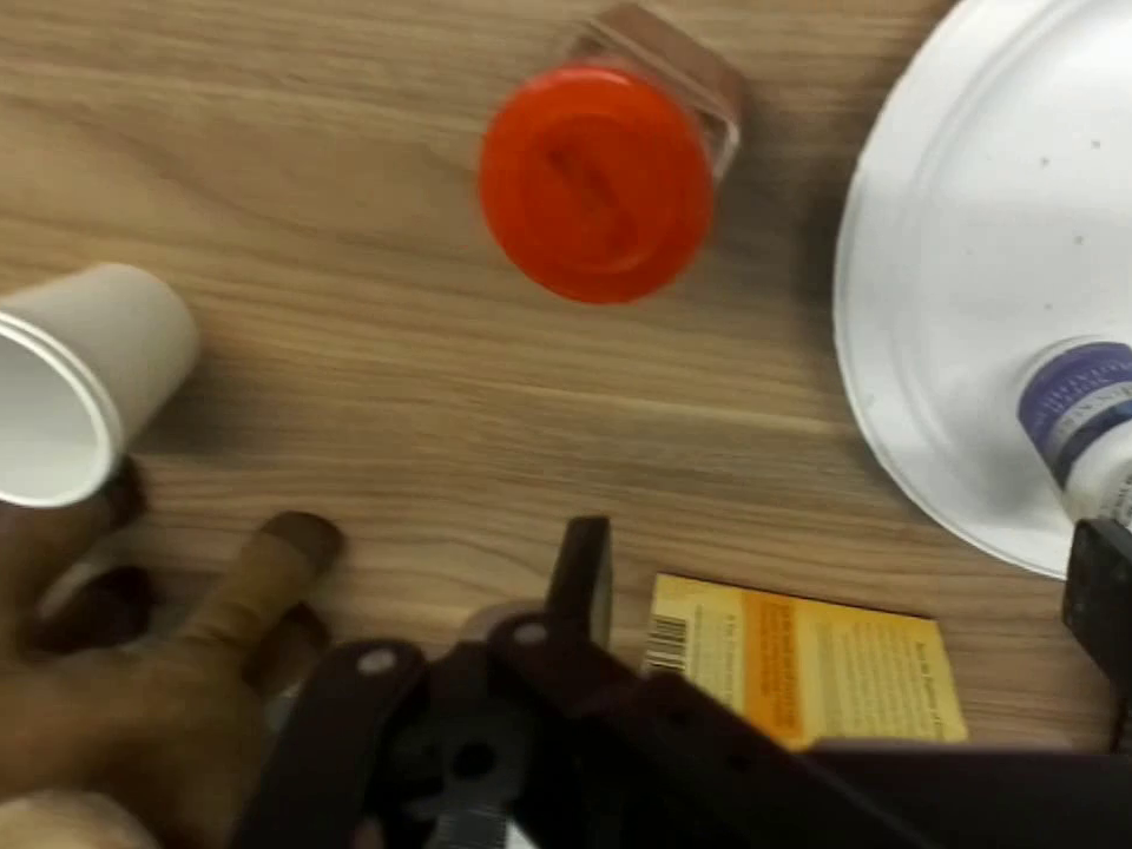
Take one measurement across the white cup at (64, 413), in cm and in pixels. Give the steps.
Physical size: about 6.4 cm
Opposite edges: (33, 286), (85, 497)
Apparent size = sqrt((85 - 33)^2 + (497 - 286)^2) = 217 px
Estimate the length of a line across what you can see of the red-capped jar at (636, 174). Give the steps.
Physical size: about 4.2 cm
Opposite edges: (513, 94), (710, 222)
Apparent size = sqrt((710 - 513)^2 + (222 - 94)^2) = 235 px
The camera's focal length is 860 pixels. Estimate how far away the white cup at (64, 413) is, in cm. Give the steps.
Distance from the camera = focal length * physical size / apparent size = 860 * 6.4 / 217 = 25.4 cm
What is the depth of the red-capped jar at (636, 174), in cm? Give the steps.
Distance from the camera = focal length * physical size / apparent size = 860 * 4.2 / 235 = 15.4 cm
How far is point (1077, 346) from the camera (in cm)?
27.2
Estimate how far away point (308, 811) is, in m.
0.084
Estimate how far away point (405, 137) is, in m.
0.265
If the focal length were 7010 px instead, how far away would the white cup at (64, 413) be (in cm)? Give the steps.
Distance from the camera = focal length * physical size / apparent size = 7010 * 6.4 / 217 = 206.7 cm
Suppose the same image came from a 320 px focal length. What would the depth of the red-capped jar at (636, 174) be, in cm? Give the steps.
Distance from the camera = focal length * physical size / apparent size = 320 * 4.2 / 235 = 5.7 cm
